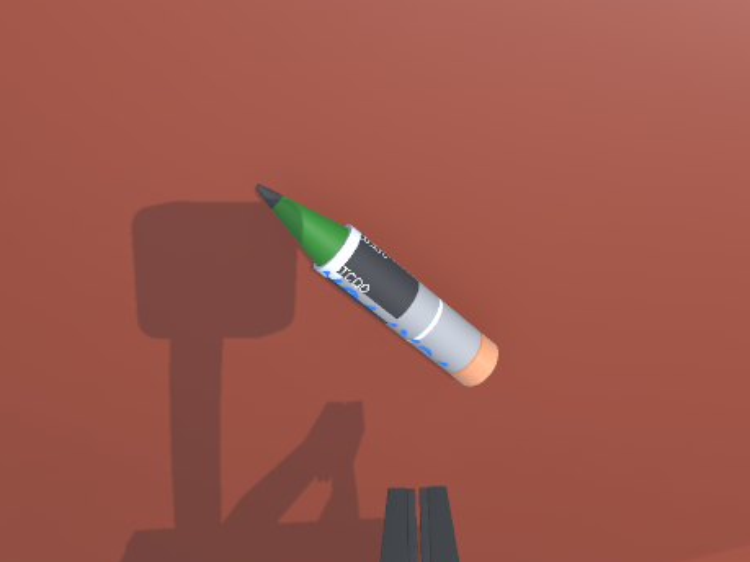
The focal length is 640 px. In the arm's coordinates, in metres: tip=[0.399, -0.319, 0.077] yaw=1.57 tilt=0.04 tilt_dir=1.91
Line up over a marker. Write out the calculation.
Marker: at (388, 291)
Where the gripper would land: (402, 313)
Gap right in the picture ≈ -0.004 m
Gap up in the picture ≈ 0.008 m
Picture right, in the arm's axes = (cos(yaw), sin(yaw)) = (cos(1.57), sin(1.57)) = (0.001, 1.000)
Picture up, in the arm's axes = (-sin(yaw), cos(yaw)) = (-1.000, 0.001)
Move = gap right × picture right + gap up × picture up = -0.004 × (0.001, 1.000) + 0.008 × (-1.000, 0.001) = (-0.008, -0.004) m
Target = tip + move = (0.399, -0.319) + (-0.008, -0.004) = (0.391, -0.323) m
Distance to move = √((-0.008)² + (-0.004)²) = 0.009 m
Lined up to begin with (within 0.02 m)? 0.009 < 0.02, so yes
